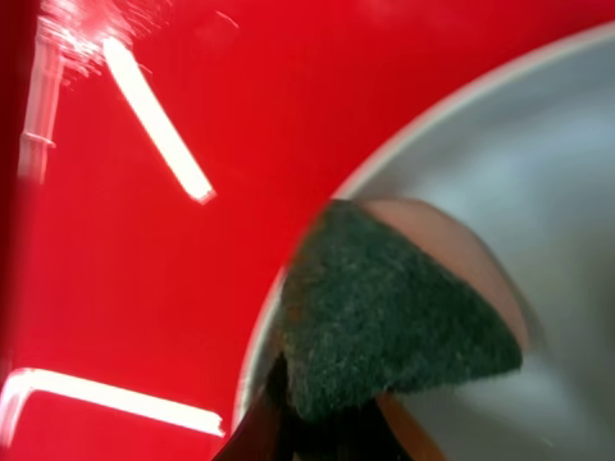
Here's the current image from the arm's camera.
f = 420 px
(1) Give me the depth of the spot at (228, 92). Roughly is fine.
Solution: Somewhere near 10 cm.
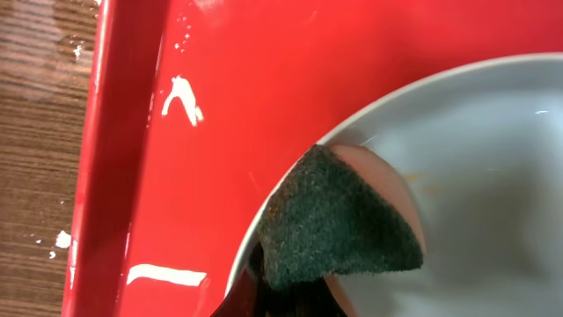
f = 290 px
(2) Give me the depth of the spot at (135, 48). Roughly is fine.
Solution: Somewhere near 9 cm.
